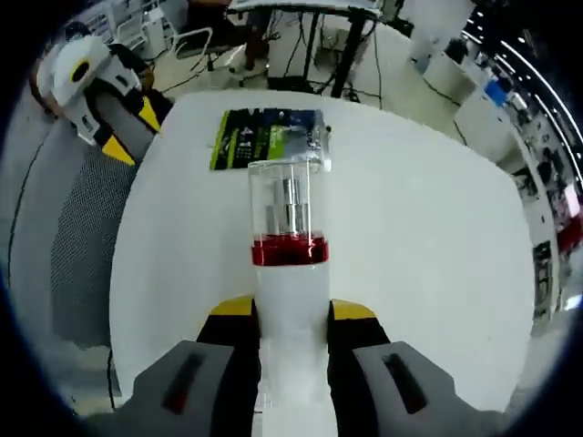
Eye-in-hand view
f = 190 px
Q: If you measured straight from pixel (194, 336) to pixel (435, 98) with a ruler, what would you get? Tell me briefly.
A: Best guess: 353.5 centimeters.
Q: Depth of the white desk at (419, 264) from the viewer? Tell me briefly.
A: 21.2 centimeters.
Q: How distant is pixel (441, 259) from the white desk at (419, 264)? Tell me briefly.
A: ~5.0 centimeters
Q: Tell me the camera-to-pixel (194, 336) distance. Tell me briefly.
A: About 15.8 centimeters from the camera.
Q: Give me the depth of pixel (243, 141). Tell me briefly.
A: I'd estimate 24.8 centimeters.
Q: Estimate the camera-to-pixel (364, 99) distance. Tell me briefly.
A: Looks like 154.3 centimeters.
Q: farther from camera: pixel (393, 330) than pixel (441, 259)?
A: no
